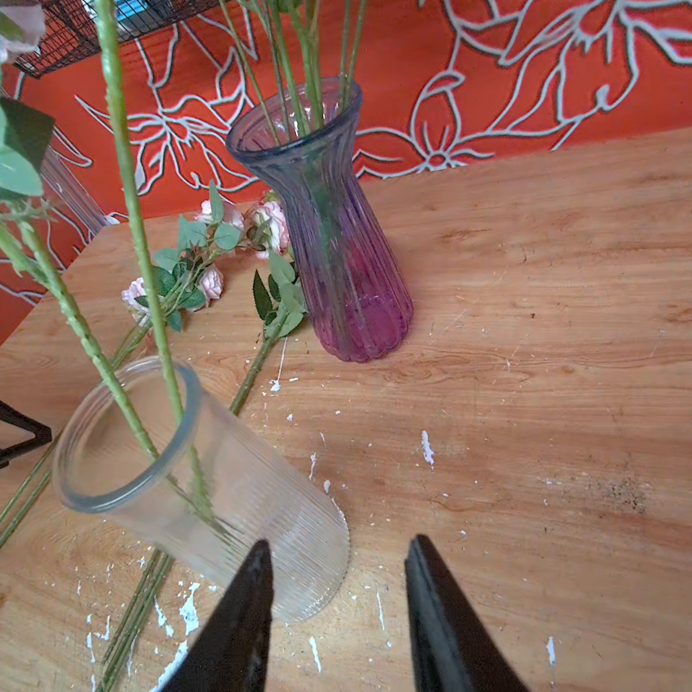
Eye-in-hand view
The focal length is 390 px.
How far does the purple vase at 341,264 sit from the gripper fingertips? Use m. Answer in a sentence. The purple vase at 341,264 is 0.254 metres away.
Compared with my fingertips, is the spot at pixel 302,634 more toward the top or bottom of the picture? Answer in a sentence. The spot at pixel 302,634 is closer to the bottom edge than the fingertips.
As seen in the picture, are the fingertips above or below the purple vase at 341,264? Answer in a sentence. In the picture, the fingertips are below the purple vase at 341,264.
